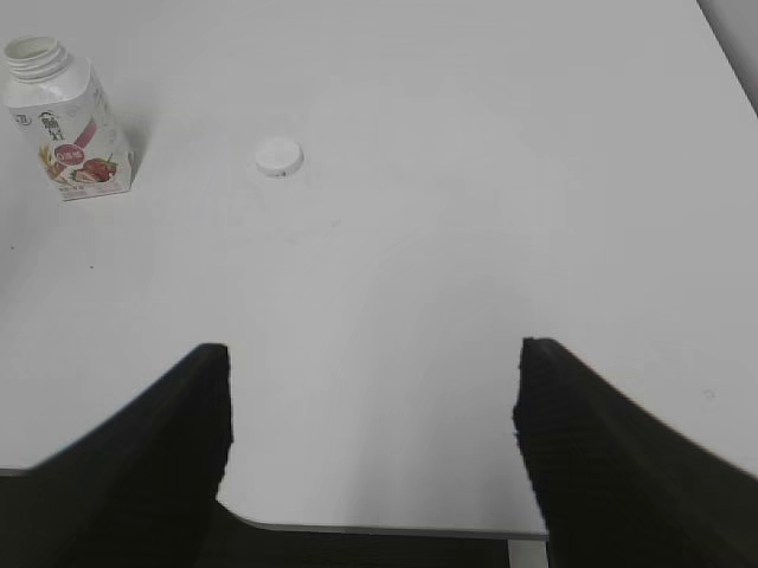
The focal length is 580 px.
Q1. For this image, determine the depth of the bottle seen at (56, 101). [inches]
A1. Approx. 14.6 in

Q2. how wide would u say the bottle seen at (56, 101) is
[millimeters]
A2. Approx. 57 mm

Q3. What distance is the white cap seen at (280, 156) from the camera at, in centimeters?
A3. Approx. 46.3 cm

